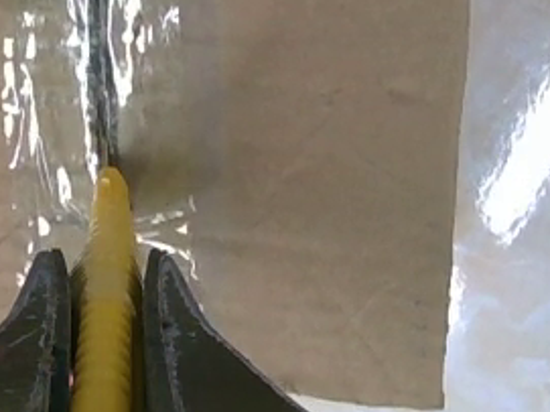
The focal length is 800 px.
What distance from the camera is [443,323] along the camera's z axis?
0.20 metres

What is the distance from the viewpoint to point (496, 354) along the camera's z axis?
31.2 cm

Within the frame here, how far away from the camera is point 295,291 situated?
0.653 ft

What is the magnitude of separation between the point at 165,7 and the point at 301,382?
0.325ft

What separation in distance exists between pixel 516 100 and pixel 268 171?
12.5cm

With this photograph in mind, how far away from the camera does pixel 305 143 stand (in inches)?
7.31

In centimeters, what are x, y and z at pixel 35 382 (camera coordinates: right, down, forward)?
(-2.6, 2.0, 8.6)

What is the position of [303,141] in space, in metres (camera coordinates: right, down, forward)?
(0.006, -0.015, 0.185)

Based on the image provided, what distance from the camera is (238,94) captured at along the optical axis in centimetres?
18.3

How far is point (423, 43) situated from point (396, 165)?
2.8 centimetres

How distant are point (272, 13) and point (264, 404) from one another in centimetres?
11.3

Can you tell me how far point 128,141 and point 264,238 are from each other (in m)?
0.04

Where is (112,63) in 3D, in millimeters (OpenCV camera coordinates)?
(-38, -33, 183)

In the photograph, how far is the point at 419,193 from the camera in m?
0.19

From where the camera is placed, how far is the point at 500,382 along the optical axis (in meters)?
0.32

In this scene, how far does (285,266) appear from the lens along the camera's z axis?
0.20 m

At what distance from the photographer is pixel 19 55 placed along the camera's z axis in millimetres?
186

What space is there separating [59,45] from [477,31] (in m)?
0.15
